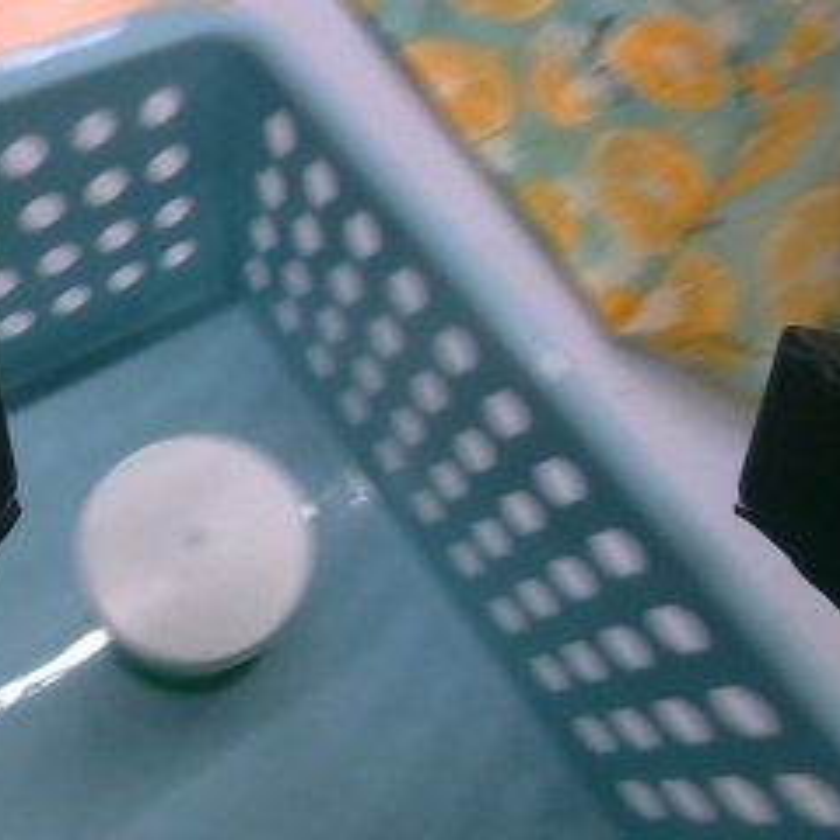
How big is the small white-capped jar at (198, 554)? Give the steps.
Actual size ≈ 4.1 cm
Edges: (133, 452), (260, 650)
Size in the image = √((260 − 133)² + (650 − 452)²) = 235 px
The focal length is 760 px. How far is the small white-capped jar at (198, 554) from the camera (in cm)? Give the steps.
Depth = focal length × actual size / size in the image = 760 × 4.1 / 235 = 13.3 cm
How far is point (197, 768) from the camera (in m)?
0.17
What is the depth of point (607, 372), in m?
0.23
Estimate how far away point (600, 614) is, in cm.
13.8
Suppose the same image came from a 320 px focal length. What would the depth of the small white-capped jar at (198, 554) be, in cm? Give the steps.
Depth = focal length × actual size / size in the image = 320 × 4.1 / 235 = 5.6 cm
